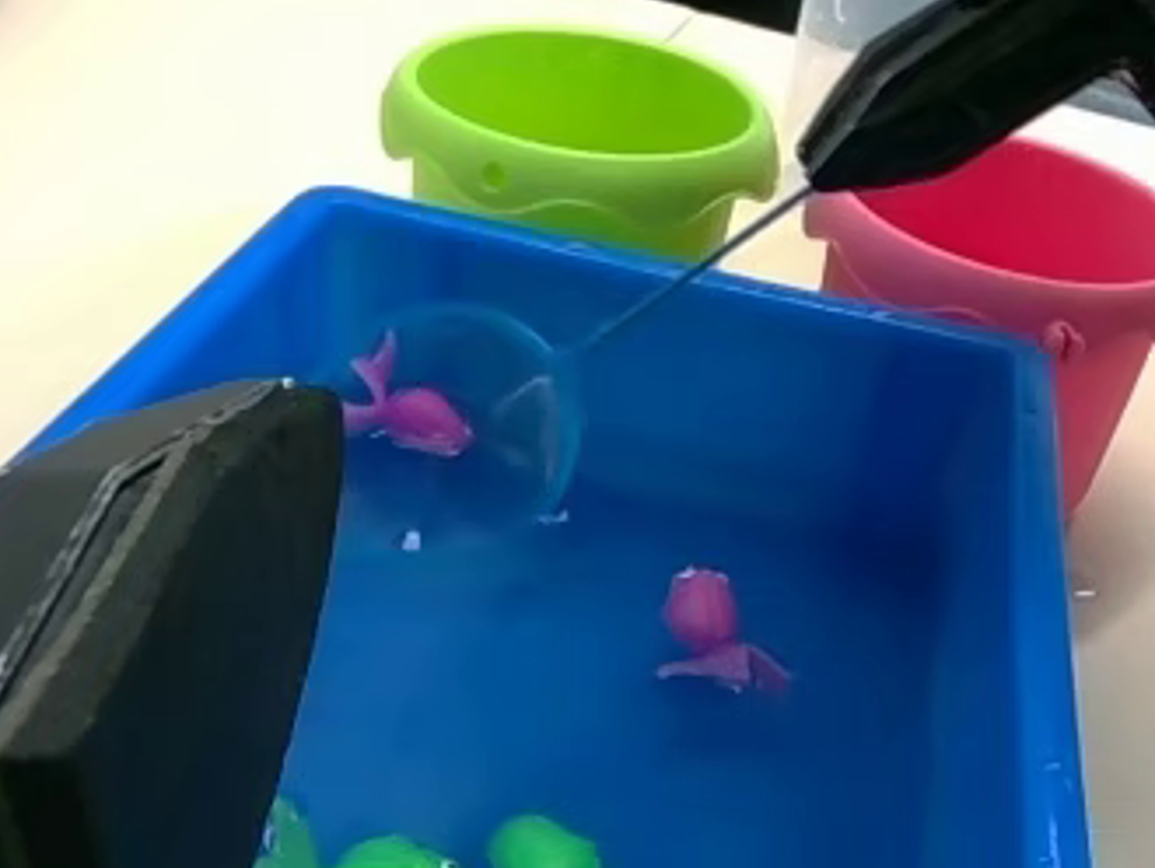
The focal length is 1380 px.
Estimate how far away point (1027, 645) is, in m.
0.249
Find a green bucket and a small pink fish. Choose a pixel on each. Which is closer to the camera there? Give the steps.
Green bucket: pixel (642, 124), depth ≈ 47.5 cm
Small pink fish: pixel (698, 607), depth ≈ 32.7 cm
Depths: 32.7 < 47.5
Closer: small pink fish
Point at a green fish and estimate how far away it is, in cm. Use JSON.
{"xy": [540, 862], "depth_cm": 25.1}
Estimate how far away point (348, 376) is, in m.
0.369
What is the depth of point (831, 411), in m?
0.354
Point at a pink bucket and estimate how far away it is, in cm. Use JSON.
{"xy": [1041, 246], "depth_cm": 45.5}
